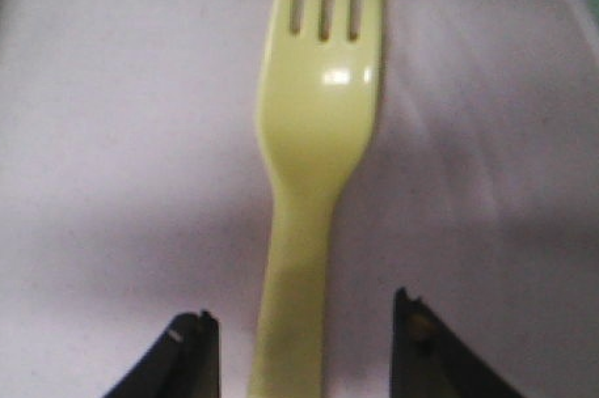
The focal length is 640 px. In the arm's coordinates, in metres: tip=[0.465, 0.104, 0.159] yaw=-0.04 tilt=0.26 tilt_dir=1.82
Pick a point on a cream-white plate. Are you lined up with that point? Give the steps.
Cream-white plate: at (88, 203)
Spot straight below the gripper: (313, 312)
Error right in the image ≈ -0.051 m
Error up in the image ≈ 0.024 m
Image right, in the arm's axes = (cos(yaw), sin(yaw)) = (cos(-0.04), sin(-0.04)) = (0.999, -0.040)
Image up, in the arm's axes = (-sin(yaw), cos(yaw)) = (0.040, 0.999)
Move = error right * image right + error up * image up = -0.051 * (0.999, -0.040) + 0.024 * (0.040, 0.999) = (-0.050, 0.026) m
Goal = tip + move = (0.465, 0.104) + (-0.050, 0.026) = (0.415, 0.130) m
Distance to move = sqrt((-0.050)^2 + 0.026^2) = 0.056 m
Lined up (within 0.02 m)? 0.056 >= 0.02, so no
